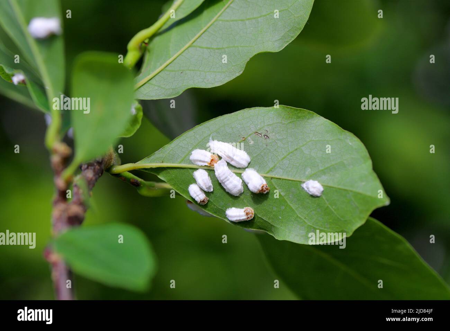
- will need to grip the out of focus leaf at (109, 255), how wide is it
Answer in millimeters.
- 10 mm
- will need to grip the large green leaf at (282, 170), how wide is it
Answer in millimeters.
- 28 mm
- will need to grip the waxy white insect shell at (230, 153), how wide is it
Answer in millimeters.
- 4 mm
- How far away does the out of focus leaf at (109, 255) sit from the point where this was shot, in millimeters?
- 89 mm
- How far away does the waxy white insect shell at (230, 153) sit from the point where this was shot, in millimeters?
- 126 mm
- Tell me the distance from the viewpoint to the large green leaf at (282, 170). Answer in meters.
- 0.124 m
